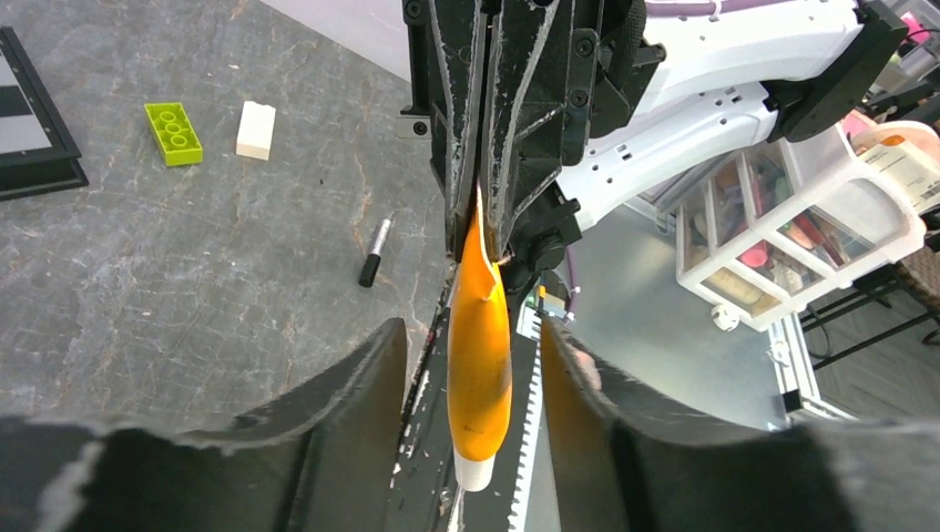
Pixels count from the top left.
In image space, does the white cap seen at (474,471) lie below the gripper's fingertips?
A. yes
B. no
A.

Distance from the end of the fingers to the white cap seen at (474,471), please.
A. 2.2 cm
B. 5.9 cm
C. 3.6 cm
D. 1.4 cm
B.

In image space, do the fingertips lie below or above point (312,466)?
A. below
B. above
B.

